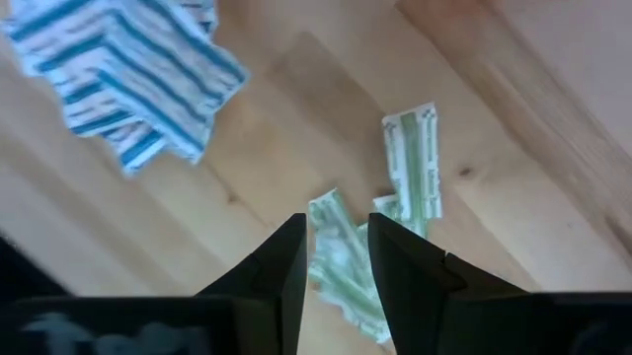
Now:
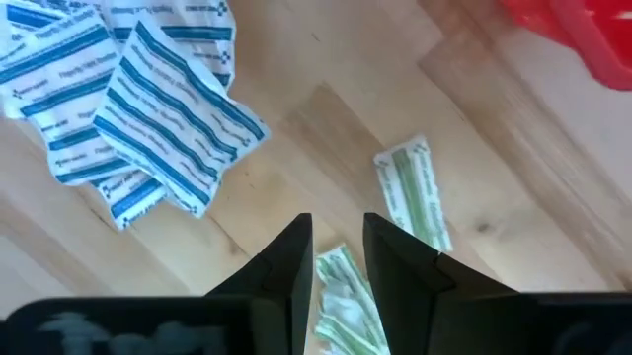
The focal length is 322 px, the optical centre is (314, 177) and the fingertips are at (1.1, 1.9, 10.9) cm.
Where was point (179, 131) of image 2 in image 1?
[171, 80]
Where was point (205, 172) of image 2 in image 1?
[198, 119]
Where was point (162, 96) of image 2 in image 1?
[153, 45]
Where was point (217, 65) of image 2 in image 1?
[200, 13]
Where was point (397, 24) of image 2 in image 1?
out of view
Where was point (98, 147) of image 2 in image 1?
[103, 100]
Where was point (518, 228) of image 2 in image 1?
[502, 172]
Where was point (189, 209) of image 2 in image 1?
[187, 156]
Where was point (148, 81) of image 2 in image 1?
[141, 32]
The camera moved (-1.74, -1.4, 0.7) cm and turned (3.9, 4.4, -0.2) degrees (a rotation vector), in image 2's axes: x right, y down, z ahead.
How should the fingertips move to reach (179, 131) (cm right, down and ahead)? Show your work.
Match in image 1: (171, 80)
Lens distortion: small
Without the rotation = (171, 80) rotated by (-3.9, -4.4, 0.2) degrees = (144, 100)
Shift in x = 144 − 179 = -35 px
Pixels from centre = 144 − 314 = -170 px
Depth = (focal length × move right − pixels from centre × move ahead) ÷ shift = (322 × (-1.74) − (-170) × 0.7) ÷ (-35) = (-560.28 − (-119)) ÷ (-35) = -441.28 ÷ (-35) = 12.6 cm
Right of the camera = (x − centre x) × depth ÷ focal length = (179 − 314) × 12.6 ÷ 322 = -5.3 cm
Down from the camera = (y − centre y) × depth ÷ focal length = (131 − 177) × 12.6 ÷ 322 = -1.8 cm
From the fingertips = (right, down, depth) − fingertips = (-5.3, -1.8, 12.6) − (1.1, 1.9, 10.9) = (-6.4, -3.7, 1.7) cm
Would closing now pinch that exact spot? no
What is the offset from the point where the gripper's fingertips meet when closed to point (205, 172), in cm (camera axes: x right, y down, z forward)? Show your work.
Match in image 1: (198, 119)
Lens distortion: small
Without the rotation = (198, 119) rotated by (-3.9, -4.4, 0.2) degrees = (171, 139)
Shift in x = 171 − 205 = -34 px
Pixels from centre = 171 − 314 = -143 px
Depth = (focal length × move right − pixels from centre × move ahead) ÷ shift = (322 × (-1.74) − (-143) × 0.7) ÷ (-34) = (-560.28 − (-100.1)) ÷ (-34) = -460.18 ÷ (-34) = 13.5 cm
Right of the camera = (x − centre x) × depth ÷ focal length = (205 − 314) × 13.5 ÷ 322 = -4.6 cm
Down from the camera = (y − centre y) × depth ÷ focal length = (172 − 177) × 13.5 ÷ 322 = -0.2 cm
From the fingertips = (right, down, depth) − fingertips = (-4.6, -0.2, 13.5) − (1.1, 1.9, 10.9) = (-5.7, -2.1, 2.6) cm
Would closing now pinch that exact spot? no
